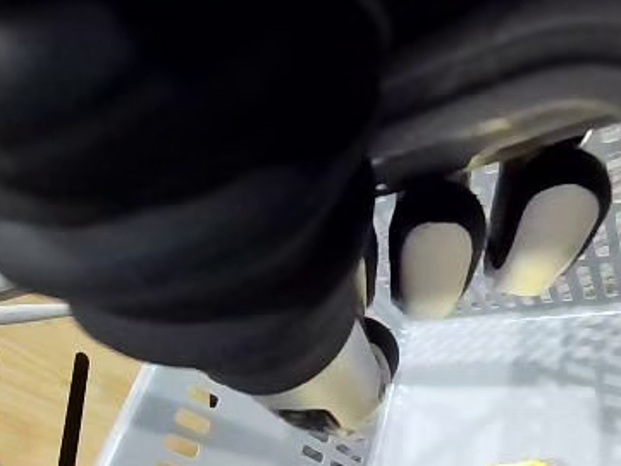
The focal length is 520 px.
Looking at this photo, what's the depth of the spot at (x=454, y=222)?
The camera is 90mm from the spot at (x=454, y=222).
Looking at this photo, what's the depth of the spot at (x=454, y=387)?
The camera is 348mm from the spot at (x=454, y=387).
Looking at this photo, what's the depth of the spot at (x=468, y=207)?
The camera is 91mm from the spot at (x=468, y=207).
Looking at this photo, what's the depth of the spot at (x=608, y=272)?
The camera is 319mm from the spot at (x=608, y=272).
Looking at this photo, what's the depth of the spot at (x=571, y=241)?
The camera is 96mm from the spot at (x=571, y=241).
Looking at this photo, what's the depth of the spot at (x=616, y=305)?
The camera is 325mm from the spot at (x=616, y=305).
